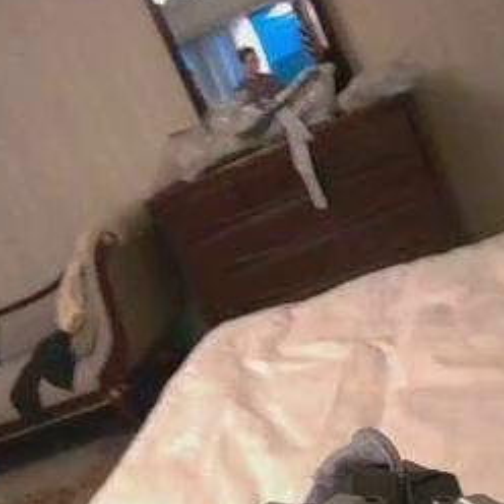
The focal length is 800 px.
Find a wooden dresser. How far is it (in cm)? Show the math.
Location: (240, 226)
Endpoints: (181, 267), (434, 166)
Size in the image = sqrt((434 - 181)^2 + (267 - 166)^2) = 272 px
Physical size ≈ 113.2 cm
Depth = focal length * physical size / size in the image = 800 * 113.2 / 272 = 332.9 cm
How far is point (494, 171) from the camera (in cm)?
360.9
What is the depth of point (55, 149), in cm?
377.5
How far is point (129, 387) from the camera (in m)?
3.312
